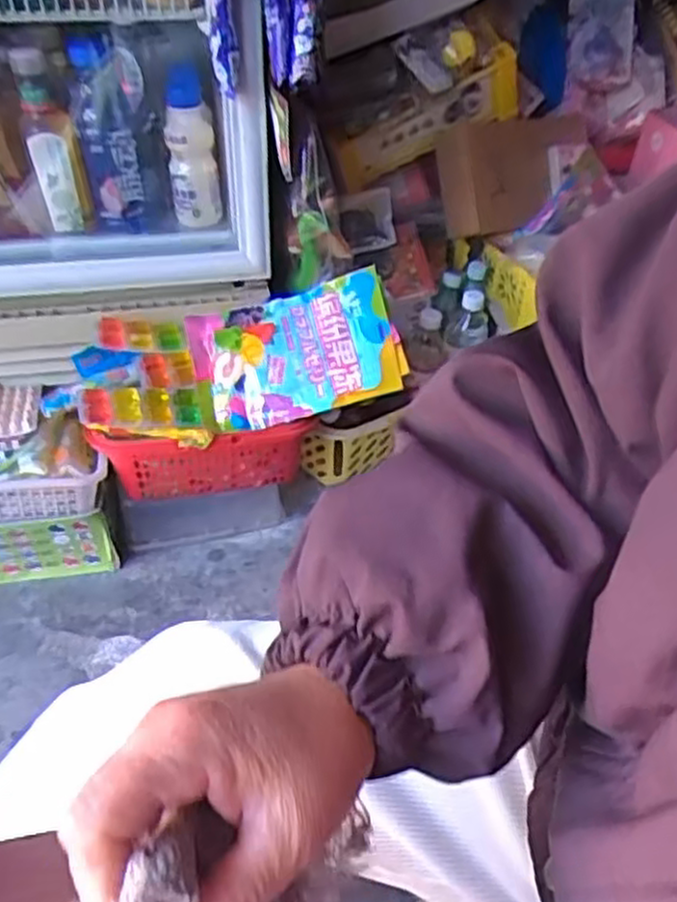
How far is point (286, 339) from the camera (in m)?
0.91
